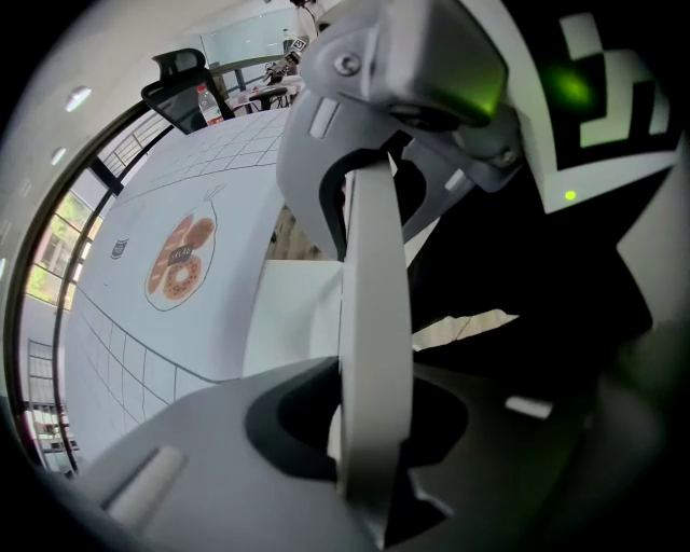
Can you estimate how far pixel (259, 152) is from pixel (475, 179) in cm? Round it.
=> 34 centimeters
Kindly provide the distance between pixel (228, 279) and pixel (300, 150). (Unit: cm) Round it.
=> 15 centimeters
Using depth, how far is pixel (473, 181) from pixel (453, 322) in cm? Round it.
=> 102 centimeters
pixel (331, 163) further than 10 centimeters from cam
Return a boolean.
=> false
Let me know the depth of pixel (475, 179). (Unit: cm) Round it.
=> 6 centimeters
